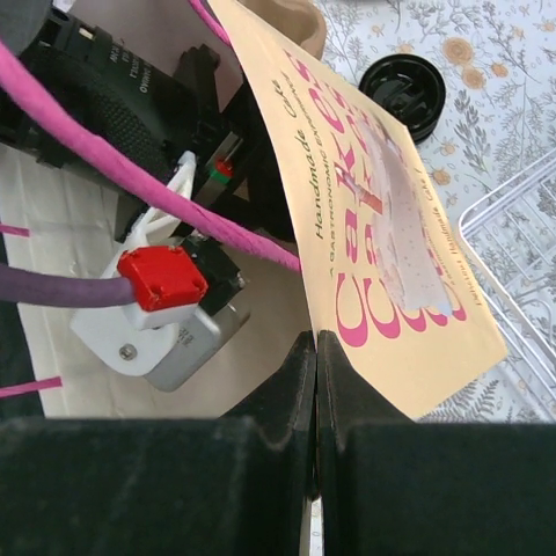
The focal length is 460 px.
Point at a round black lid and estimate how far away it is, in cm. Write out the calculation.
Pixel: (403, 83)
Edge pixels: (378, 60), (438, 116)
Size in the image = √((438 − 378)² + (116 − 60)²) = 82 px
Real size ≈ 8.6 cm
Distance from the camera = focal length × real size ÷ size in the image = 460 × 8.6 ÷ 82 = 48.2 cm
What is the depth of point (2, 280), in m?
0.092
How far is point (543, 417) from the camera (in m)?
0.448
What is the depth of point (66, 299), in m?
0.106
